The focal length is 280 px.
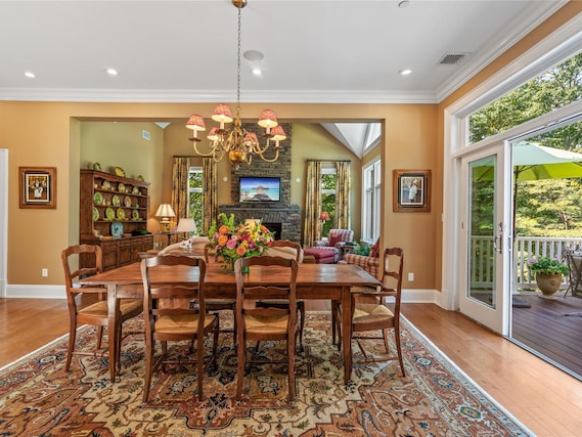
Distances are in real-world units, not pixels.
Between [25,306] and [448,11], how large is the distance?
19.5ft

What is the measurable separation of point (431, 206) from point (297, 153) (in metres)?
4.94

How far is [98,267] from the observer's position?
2555 mm

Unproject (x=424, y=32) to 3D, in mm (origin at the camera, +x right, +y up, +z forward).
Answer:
(1304, 1807, 2758)

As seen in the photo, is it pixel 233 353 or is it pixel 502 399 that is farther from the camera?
pixel 233 353

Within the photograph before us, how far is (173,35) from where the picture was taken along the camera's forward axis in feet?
9.41

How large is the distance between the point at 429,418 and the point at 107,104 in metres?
5.23

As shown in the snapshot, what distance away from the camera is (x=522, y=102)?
283 cm

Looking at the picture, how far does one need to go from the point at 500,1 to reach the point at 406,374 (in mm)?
3124

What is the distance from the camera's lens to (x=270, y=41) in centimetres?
295

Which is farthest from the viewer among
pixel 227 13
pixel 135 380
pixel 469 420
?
pixel 227 13

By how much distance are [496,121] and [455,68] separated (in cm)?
83

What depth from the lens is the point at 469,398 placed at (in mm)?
1920

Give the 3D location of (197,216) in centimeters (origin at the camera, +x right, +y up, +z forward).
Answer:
(-275, 6, 845)

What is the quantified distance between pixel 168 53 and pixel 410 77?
9.74 feet

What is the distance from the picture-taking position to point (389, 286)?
428 centimetres

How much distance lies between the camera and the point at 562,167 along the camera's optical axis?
4.38 meters

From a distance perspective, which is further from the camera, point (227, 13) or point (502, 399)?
point (227, 13)

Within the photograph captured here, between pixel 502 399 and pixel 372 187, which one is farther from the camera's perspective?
pixel 372 187

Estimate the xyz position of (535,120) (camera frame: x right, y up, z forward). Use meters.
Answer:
(2.16, 0.87, 2.50)

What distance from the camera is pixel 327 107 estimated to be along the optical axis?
4204mm

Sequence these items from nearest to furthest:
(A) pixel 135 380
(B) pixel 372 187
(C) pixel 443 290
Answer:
(A) pixel 135 380, (C) pixel 443 290, (B) pixel 372 187

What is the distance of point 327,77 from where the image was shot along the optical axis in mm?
3705
